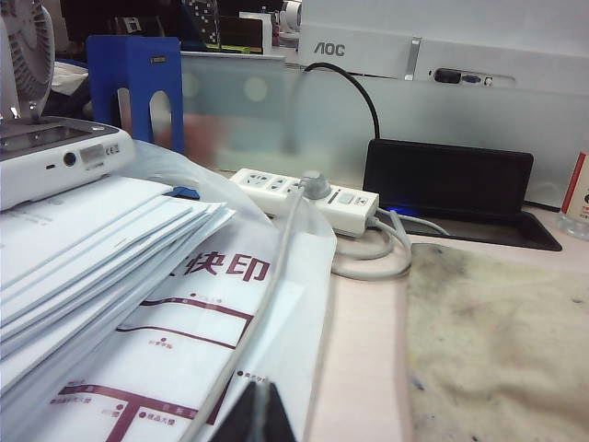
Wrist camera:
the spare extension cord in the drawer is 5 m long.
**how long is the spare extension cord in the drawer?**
5 m

**Tell me how far into the scene point [232, 128] sits, measured from the camera. I need it in centimeters. A rough figure will do. Answer in a sentence.**
The estimated depth of point [232, 128] from the camera is 67 cm.

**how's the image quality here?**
a bit soft and grainy, bright in places

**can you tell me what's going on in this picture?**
it's a cluttered desk with a stack of papers on a printed plastic bag, a white power strip with a plug in it, a black stand-like object, a brownish stained cloth and part of a fan on the left.

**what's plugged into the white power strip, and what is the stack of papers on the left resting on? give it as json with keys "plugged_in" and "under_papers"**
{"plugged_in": "a grey plug with a cable", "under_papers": "a white plastic bag with dark red print"}

